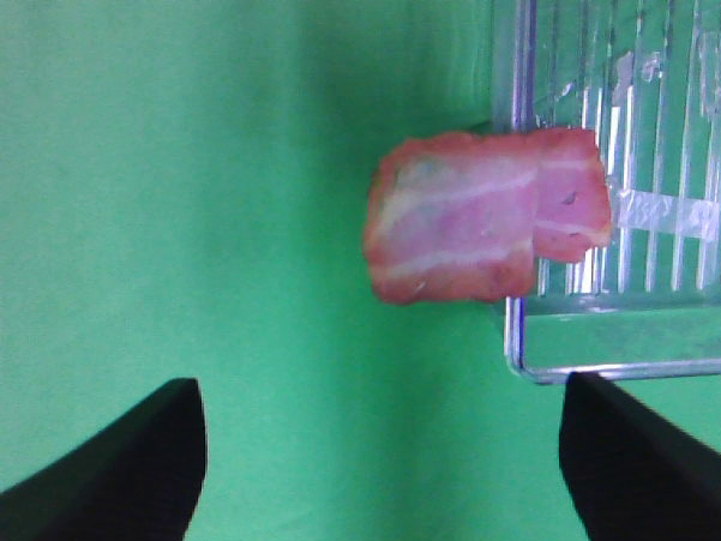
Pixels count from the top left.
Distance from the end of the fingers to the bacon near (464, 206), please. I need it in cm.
6.0 centimeters.
